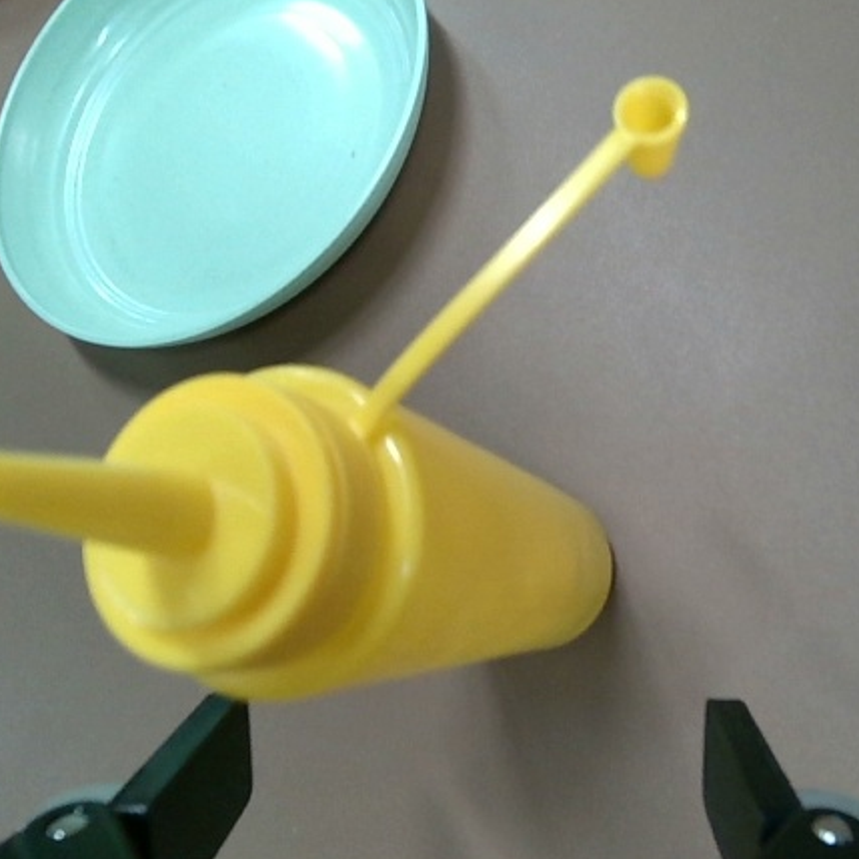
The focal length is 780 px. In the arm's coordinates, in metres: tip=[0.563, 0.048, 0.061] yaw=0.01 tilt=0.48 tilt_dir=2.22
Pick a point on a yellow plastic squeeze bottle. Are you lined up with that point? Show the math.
Yellow plastic squeeze bottle: at (297, 539)
Where the gripper would land: (565, 694)
Gap right in the image ≈ 0.007 m, after correcting for the viewing angle (in raw pixels, the point is left of the landing spot)
Gap up in the image ≈ 0.027 m
Image right, in the arm's axes = (cos(yaw), sin(yaw)) = (cos(0.01), sin(0.01)) = (1.000, 0.010)
Image up, in the arm's axes = (-sin(yaw), cos(yaw)) = (-0.010, 1.000)
Move = gap right · image right + gap up · image up = 0.007 · (1.000, 0.010) + 0.027 · (-0.010, 1.000) = (0.007, 0.027) m
New position = tip + move = (0.563, 0.048) + (0.007, 0.027) = (0.570, 0.075) m
Length of the move = √(0.007² + 0.027²) = 0.028 m
Lined up (within 0.02 m)? 0.028 ≥ 0.02, so no
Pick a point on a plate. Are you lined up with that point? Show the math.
Plate: at (207, 125)
Where the gripper would land: (565, 694)
Gap right in the image ≈ -0.146 m
Gap up in the image ≈ 0.223 m
Image right, in the arm's axes = (cos(yaw), sin(yaw)) = (cos(0.01), sin(0.01)) = (1.000, 0.010)
Image up, in the arm's axes = (-sin(yaw), cos(yaw)) = (-0.010, 1.000)
Move = gap right · image right + gap up · image up = -0.146 · (1.000, 0.010) + 0.223 · (-0.010, 1.000) = (-0.148, 0.222) m
New position = tip + move = (0.563, 0.048) + (-0.148, 0.222) = (0.415, 0.270) m
Length of the move = √((-0.148)² + 0.222²) = 0.267 m
Lined up (within 0.02 m)? 0.267 ≥ 0.02, so no
